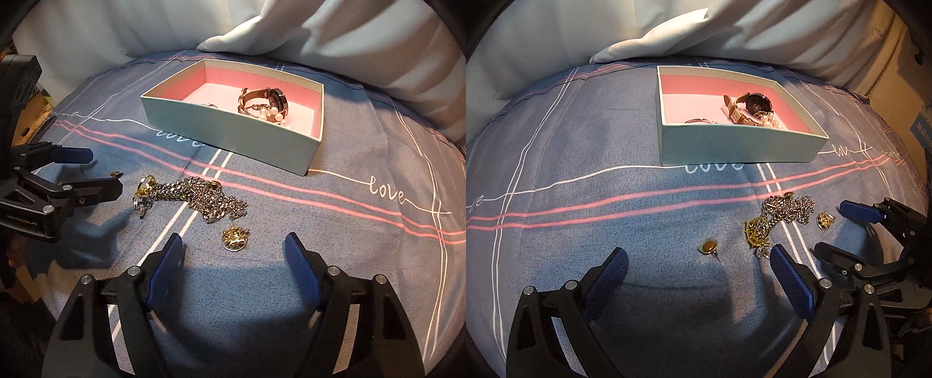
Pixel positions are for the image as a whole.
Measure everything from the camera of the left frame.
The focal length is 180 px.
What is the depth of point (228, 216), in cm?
14.7
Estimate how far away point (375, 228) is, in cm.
12.4
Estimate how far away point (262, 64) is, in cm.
33.5
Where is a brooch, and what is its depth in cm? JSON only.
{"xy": [235, 237], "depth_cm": 13.4}
